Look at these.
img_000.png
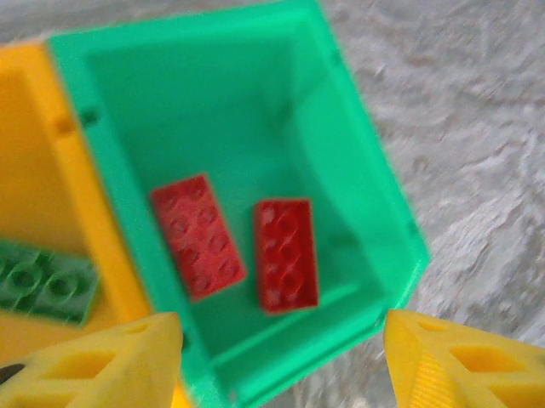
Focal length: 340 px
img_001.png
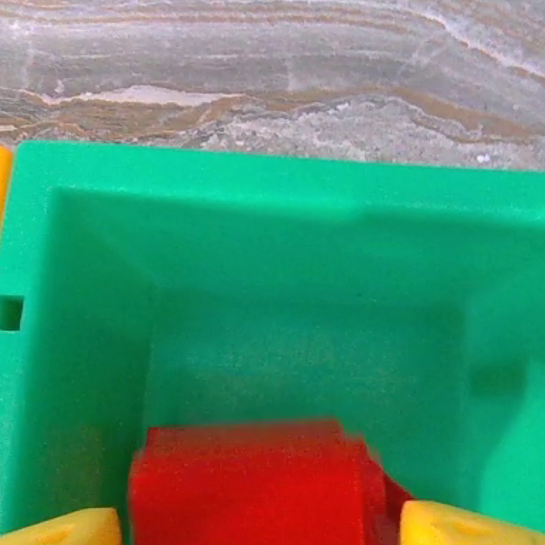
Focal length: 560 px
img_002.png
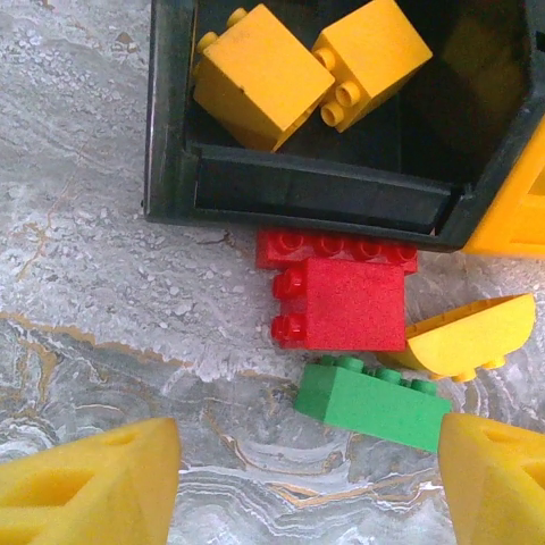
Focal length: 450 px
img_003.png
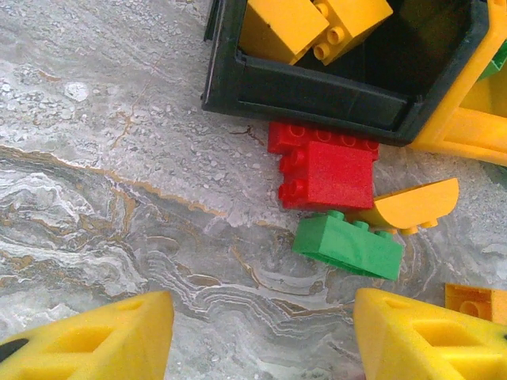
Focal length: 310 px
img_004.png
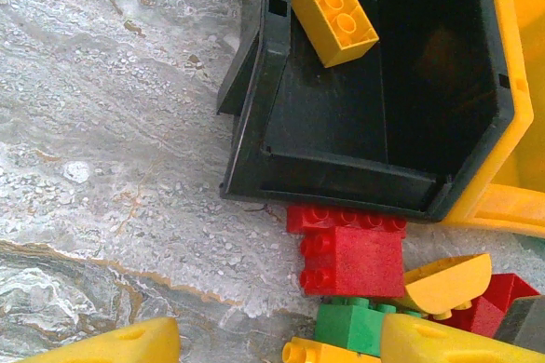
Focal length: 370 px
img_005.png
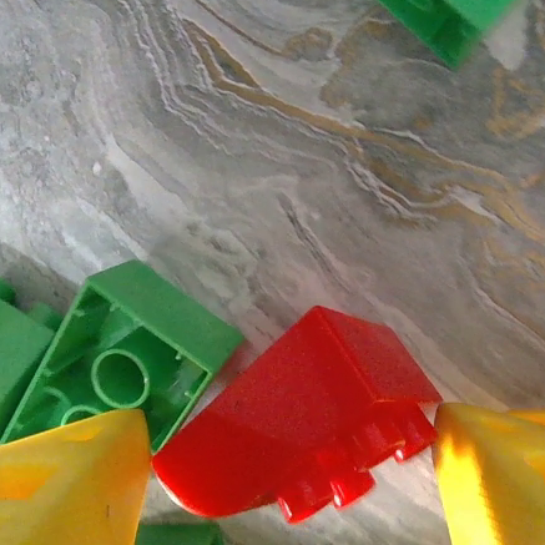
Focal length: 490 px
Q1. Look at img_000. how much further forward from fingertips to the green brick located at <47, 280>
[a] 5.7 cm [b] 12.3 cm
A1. [a]

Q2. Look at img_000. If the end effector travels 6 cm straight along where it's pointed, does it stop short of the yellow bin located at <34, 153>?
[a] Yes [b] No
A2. [a]

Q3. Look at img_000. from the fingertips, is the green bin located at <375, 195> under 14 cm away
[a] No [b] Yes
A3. [b]

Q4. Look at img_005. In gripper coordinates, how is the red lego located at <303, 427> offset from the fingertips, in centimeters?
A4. right 0.2 cm, then up 0.7 cm, then back 0.6 cm

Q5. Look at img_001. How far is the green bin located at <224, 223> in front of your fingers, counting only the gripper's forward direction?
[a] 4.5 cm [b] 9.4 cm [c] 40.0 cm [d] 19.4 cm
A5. [a]

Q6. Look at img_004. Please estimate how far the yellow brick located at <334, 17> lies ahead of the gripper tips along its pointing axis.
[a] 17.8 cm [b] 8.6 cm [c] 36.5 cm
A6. [a]

